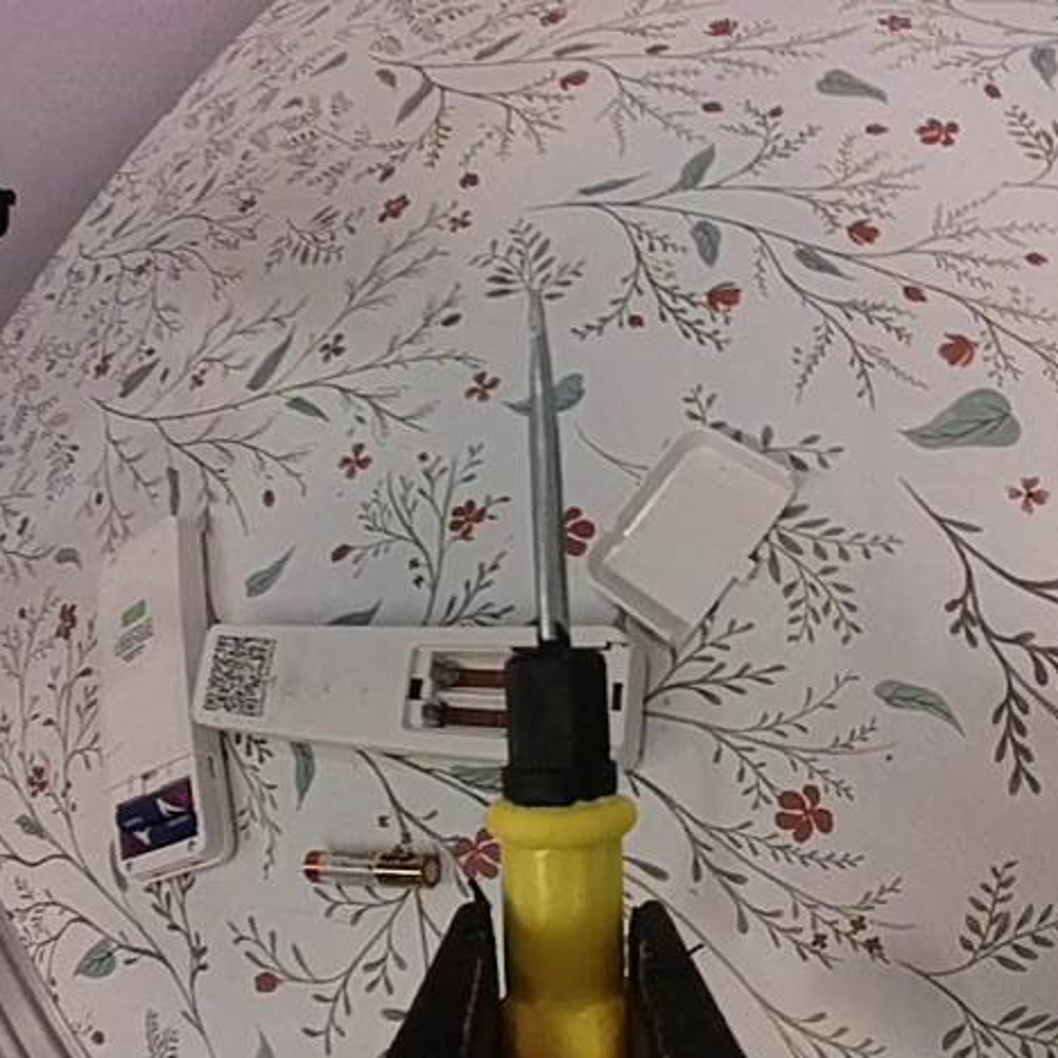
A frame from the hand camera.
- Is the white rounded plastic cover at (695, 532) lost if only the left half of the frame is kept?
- Yes.
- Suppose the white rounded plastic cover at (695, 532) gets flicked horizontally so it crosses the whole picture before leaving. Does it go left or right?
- Left.
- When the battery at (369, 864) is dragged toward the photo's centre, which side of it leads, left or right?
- Right.
